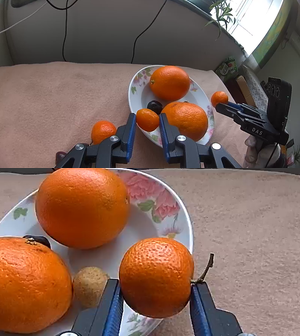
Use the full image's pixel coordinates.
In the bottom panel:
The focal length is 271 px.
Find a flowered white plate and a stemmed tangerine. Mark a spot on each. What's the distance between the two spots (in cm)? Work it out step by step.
Flowered white plate: pixel (174, 215), depth ≈ 19.1 cm
Stemmed tangerine: pixel (156, 277), depth ≈ 10.4 cm
Gap in the image plane ≈ 2.9 cm
Depth gap = 19.1 - 10.4 = 8.7 cm
Total distance = sqrt(gap in the image plane^2 + depth gap^2) = sqrt(2.9^2 + 8.7^2) = 9.2 cm
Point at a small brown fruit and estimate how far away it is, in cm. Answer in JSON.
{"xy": [90, 286], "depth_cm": 16.4}
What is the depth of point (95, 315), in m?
0.092
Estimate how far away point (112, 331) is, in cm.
8.9
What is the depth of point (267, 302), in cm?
16.2
